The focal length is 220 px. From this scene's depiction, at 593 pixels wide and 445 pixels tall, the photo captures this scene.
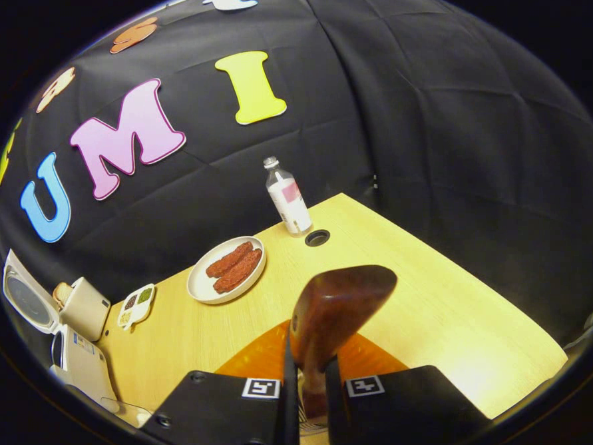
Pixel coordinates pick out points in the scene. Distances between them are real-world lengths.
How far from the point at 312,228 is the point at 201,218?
0.357 metres

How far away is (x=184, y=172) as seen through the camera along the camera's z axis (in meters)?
0.552

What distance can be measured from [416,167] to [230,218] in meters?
0.654

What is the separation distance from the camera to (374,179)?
0.835 metres

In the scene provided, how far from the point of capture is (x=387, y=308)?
0.249 meters

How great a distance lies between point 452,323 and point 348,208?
1.254 ft

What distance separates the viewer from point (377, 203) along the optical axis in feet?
2.898

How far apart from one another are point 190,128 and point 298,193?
40.4cm

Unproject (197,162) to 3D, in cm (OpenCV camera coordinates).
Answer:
(-29.1, -20.2, 55.9)

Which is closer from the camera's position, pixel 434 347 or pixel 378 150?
pixel 434 347

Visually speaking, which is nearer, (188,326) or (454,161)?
(188,326)

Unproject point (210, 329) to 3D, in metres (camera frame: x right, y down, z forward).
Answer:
(-0.158, 0.217, 0.318)

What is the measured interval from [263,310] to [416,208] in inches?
26.91

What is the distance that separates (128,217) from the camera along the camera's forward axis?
51.6 centimetres

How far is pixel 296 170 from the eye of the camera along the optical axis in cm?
69.1

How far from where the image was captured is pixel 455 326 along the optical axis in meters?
0.176

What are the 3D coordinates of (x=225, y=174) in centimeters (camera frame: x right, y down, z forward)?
(-21.5, -16.6, 60.5)

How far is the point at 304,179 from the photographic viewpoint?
714mm

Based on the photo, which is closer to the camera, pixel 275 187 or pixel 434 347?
pixel 434 347

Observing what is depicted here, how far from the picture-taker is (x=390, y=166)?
0.724 m

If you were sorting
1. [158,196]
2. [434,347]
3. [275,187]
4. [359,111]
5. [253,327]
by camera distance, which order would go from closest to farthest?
[434,347], [253,327], [275,187], [158,196], [359,111]

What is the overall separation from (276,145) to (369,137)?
0.368 meters

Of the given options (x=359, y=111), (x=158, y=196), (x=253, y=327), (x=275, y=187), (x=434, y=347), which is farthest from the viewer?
(x=359, y=111)
